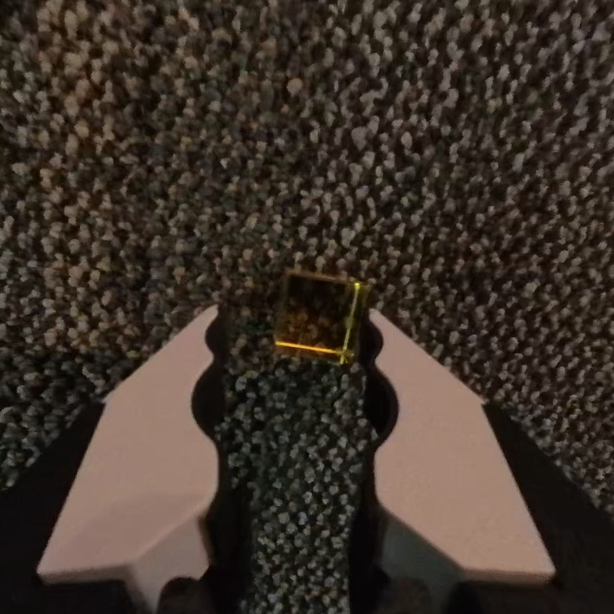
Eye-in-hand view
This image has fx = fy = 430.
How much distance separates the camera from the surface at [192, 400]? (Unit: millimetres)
92 mm
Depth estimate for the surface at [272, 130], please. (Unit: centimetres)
14.6 cm
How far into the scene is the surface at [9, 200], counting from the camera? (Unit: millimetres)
141 mm
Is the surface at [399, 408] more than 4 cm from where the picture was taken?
Yes
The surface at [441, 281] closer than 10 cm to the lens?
No
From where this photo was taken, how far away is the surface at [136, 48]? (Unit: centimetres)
13.8 cm
